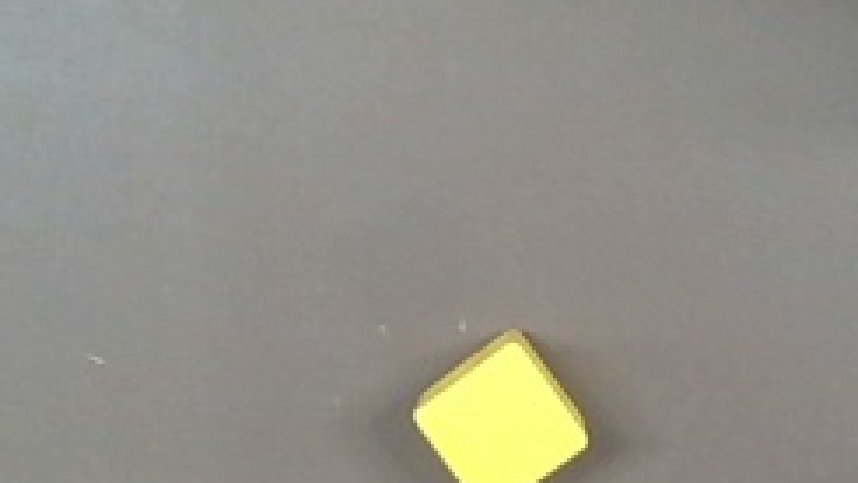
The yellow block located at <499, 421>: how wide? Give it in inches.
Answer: 2.3 inches
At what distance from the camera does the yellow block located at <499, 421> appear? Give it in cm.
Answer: 52.4 centimeters
